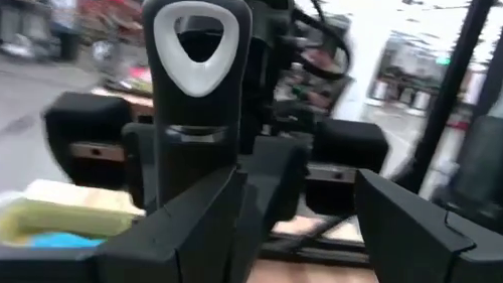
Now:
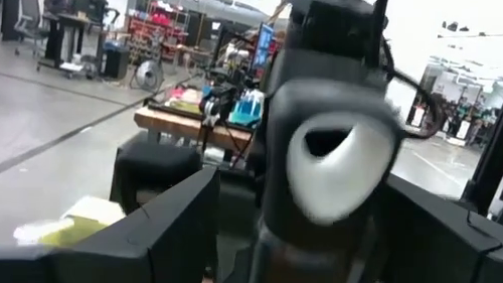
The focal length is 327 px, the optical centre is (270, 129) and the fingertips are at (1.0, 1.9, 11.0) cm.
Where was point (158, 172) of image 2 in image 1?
[89, 120]
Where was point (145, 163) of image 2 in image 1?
[74, 112]
